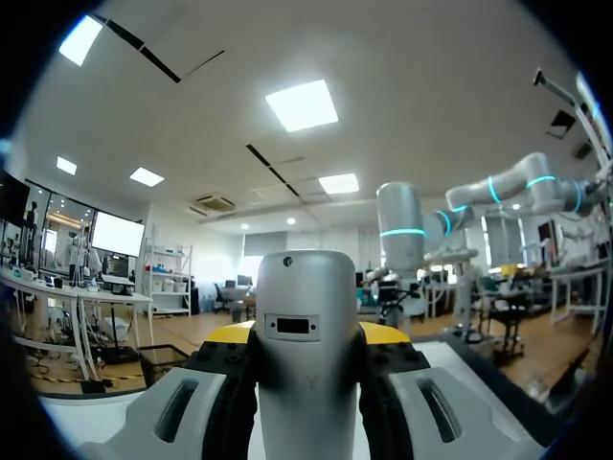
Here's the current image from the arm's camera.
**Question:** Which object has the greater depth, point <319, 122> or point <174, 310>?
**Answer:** Point <174, 310>.

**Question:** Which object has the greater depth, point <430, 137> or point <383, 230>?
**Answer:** Point <430, 137>.

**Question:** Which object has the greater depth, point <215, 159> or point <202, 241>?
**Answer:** Point <202, 241>.

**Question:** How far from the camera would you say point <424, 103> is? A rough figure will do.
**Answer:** ~1.5 metres.

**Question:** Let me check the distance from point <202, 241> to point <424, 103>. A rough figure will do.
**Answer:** ~5.8 metres.

